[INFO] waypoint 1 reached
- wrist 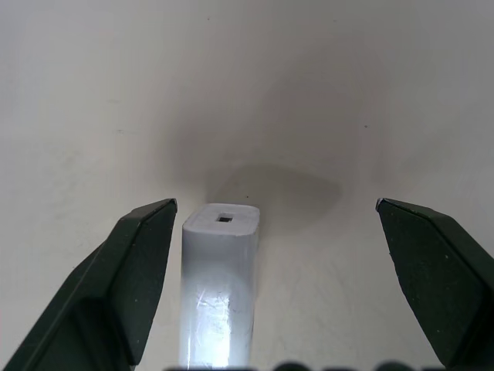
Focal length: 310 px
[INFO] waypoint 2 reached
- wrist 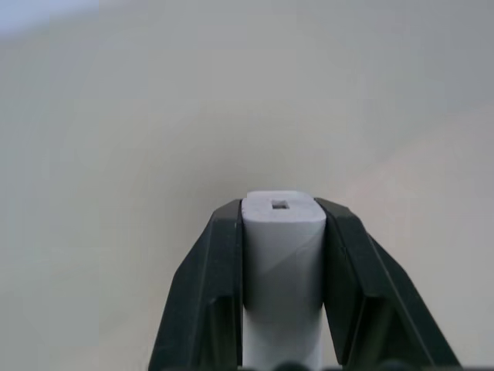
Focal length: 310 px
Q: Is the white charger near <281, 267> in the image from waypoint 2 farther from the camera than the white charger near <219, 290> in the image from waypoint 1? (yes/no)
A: No.
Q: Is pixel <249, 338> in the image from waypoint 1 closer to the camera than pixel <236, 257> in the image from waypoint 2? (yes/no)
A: No.
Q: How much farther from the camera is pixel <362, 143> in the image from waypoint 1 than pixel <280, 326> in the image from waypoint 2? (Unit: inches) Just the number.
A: 2
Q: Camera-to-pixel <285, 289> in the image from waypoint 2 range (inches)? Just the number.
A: 3
